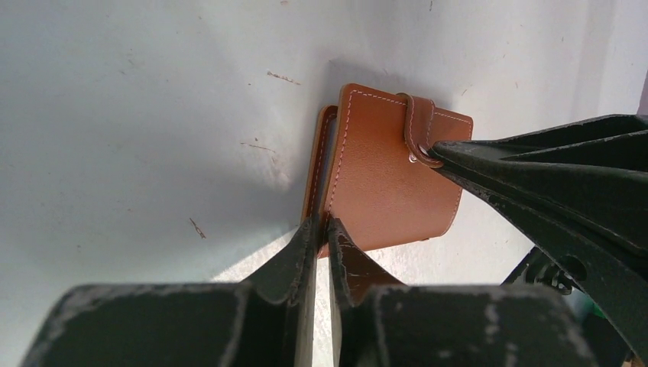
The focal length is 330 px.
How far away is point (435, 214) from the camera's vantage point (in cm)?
19.7

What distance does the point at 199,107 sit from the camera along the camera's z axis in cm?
11.3

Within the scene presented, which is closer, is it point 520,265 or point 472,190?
point 472,190

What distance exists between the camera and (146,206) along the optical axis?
0.112 m

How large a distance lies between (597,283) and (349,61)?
121 millimetres

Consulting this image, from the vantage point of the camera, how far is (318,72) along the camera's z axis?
5.45 inches

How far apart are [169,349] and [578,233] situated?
121mm

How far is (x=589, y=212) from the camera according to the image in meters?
0.100

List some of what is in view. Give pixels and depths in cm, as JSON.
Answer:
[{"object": "cover", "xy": [387, 187], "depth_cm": 16.5}, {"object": "strap", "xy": [419, 126], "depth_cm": 16.1}]

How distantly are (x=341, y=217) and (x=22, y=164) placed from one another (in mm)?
114

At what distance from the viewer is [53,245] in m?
0.099

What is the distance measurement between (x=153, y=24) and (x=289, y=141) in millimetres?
62

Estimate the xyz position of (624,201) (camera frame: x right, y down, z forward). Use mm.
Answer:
(83, 5, 90)

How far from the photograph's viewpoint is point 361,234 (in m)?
0.166

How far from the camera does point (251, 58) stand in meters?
0.120

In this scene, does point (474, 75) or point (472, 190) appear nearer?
point (472, 190)

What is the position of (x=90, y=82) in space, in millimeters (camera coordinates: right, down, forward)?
(-68, -29, 93)
